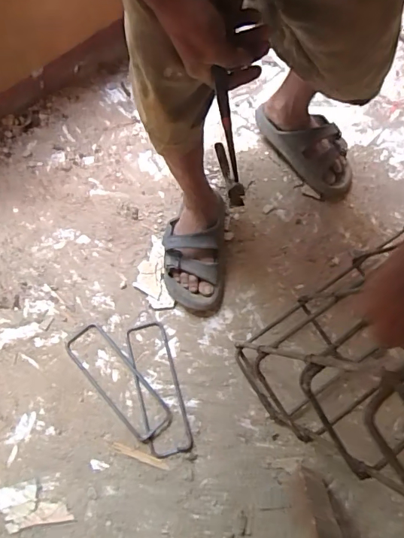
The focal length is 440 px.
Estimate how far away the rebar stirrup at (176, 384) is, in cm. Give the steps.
Endpoints: (141, 324), (174, 455)
Physical span ≈ 25.1 cm
Apparent span = √((174 − 141)² + (455 − 324)²) = 135 px
Distance = focal length × physical span ÷ apparent span = 440 × 25.1 ÷ 135 = 81.8 cm
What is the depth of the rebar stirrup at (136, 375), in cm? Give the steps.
Endpoints: (78, 331), (160, 432)
Physical span ≈ 24.2 cm
Apparent span = √((160 − 78)² + (432 − 331)²) = 130 px
Distance = focal length × physical span ÷ apparent span = 440 × 24.2 ÷ 130 = 81.9 cm
